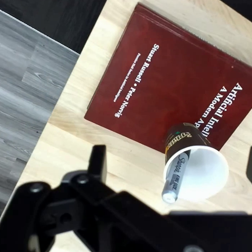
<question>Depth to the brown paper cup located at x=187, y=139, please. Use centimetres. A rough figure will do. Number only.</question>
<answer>37</answer>
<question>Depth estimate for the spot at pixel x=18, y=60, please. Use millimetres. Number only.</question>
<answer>1312</answer>
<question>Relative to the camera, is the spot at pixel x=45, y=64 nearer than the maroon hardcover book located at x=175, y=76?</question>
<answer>nope</answer>
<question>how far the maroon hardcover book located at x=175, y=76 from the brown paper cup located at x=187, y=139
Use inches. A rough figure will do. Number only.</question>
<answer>4</answer>
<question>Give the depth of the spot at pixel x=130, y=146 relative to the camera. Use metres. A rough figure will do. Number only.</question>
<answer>0.51</answer>
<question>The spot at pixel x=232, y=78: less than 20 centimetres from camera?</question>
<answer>nope</answer>
